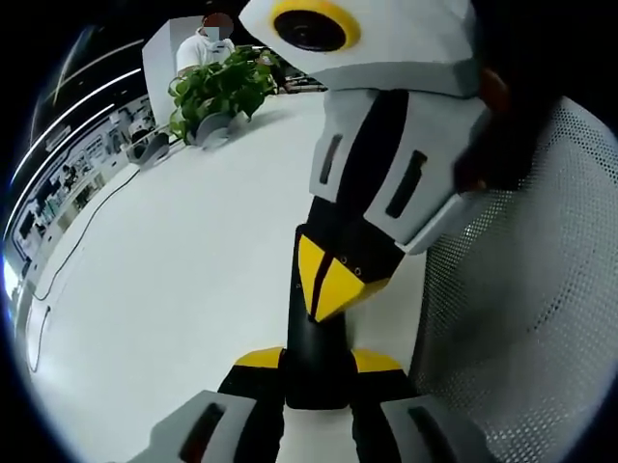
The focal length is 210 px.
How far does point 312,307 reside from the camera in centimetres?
11.4

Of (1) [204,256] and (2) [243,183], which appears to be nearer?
(1) [204,256]

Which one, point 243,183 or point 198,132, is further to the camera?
point 198,132

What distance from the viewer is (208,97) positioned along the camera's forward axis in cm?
38.8

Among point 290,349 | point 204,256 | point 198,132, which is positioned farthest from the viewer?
point 198,132

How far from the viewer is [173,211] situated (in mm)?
246

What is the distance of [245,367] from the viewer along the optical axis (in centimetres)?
7.8

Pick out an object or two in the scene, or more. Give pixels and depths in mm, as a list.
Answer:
- slim black plastic remote control (311, 342): 111 mm
- round white table (174, 280): 167 mm
- leafy green potted plant (217, 92): 380 mm

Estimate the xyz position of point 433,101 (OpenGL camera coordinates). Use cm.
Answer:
(3.6, 4.7, -4.5)

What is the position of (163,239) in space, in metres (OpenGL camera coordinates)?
(-0.201, 0.010, -0.207)

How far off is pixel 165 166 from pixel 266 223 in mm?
443

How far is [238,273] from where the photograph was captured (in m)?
0.171

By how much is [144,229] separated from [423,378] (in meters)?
0.382

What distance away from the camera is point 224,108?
396mm

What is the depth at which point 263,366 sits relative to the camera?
8.1 centimetres

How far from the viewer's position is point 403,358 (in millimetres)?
118

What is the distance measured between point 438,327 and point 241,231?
0.205 meters

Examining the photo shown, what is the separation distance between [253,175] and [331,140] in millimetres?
240
